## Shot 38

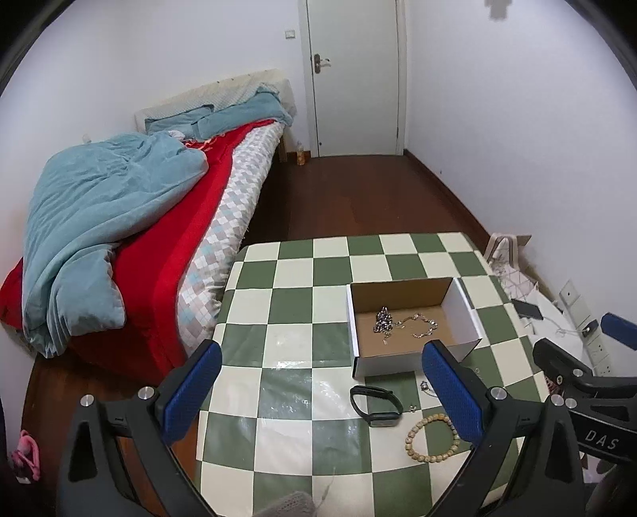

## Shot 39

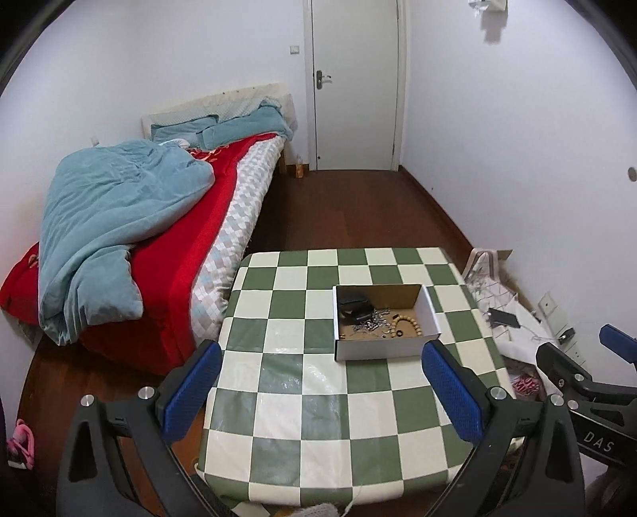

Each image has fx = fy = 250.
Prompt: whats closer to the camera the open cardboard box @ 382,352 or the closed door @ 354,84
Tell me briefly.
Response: Going with the open cardboard box.

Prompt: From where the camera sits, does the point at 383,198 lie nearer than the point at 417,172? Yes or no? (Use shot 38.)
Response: yes

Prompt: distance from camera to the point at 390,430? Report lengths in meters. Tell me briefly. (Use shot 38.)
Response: Roughly 0.26 m.

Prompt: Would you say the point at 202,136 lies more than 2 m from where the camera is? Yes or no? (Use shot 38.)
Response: no

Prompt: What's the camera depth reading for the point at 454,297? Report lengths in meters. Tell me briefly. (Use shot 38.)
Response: Roughly 0.34 m from the viewpoint.

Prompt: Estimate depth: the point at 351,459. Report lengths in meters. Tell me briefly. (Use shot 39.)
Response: It's 0.28 m away.

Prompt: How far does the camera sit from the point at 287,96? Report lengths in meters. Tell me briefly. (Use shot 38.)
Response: Roughly 1.67 m.

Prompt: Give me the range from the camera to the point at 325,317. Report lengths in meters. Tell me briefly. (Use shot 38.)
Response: I'd say 0.39 m.

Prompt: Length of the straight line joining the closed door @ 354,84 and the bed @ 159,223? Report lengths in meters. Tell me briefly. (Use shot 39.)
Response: Somewhere around 2.03 m.

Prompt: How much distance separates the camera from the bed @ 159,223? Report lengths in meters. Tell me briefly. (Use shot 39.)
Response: Roughly 0.61 m from the viewpoint.

